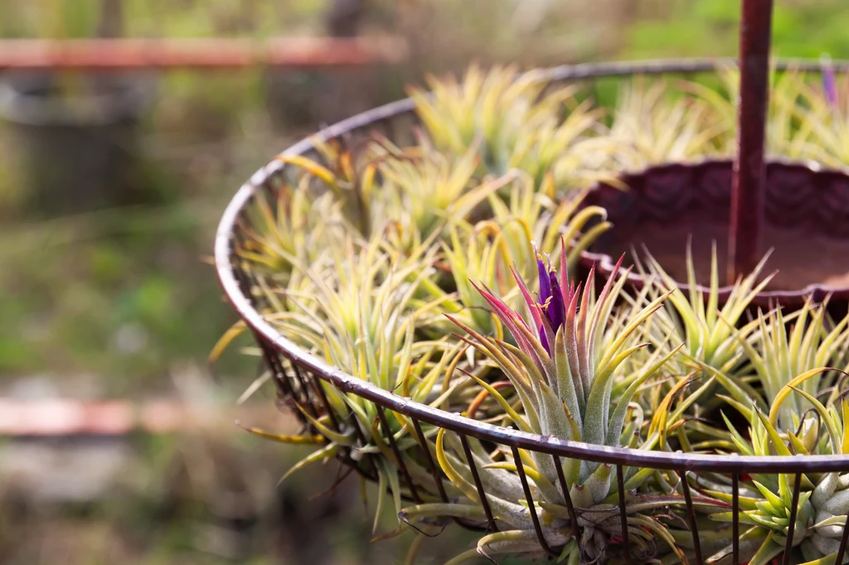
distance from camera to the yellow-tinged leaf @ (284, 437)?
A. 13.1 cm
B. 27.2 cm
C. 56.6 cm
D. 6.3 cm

C

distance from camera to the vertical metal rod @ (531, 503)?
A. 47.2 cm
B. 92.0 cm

A

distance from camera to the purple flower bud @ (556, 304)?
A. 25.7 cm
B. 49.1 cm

B

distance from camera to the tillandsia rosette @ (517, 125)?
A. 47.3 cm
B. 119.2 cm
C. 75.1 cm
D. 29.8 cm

C

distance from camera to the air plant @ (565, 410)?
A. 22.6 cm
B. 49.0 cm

B

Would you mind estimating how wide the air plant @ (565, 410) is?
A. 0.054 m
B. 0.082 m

B

